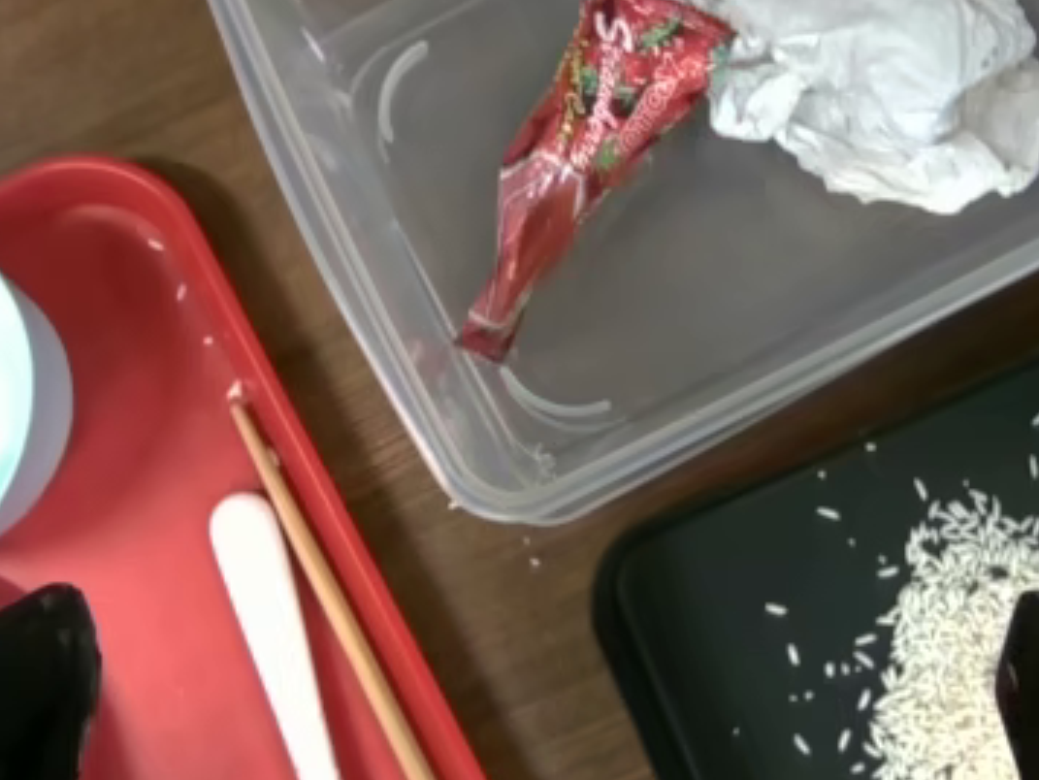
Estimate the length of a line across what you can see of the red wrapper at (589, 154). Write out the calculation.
True span ~ 13.2 cm
Edges: (487, 356), (668, 1)
Span in the image = sqrt((668 - 487)**2 + (356 - 1)**2) = 398 px
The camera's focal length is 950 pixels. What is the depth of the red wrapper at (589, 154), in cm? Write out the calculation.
Distance from the camera = focal length * true span / span in the image = 950 * 13.2 / 398 = 31.5 cm
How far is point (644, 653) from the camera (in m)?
0.303
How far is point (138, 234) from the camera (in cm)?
33.3
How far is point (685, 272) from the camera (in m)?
0.325
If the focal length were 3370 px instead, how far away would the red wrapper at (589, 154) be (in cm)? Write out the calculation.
Distance from the camera = focal length * true span / span in the image = 3370 * 13.2 / 398 = 111.8 cm
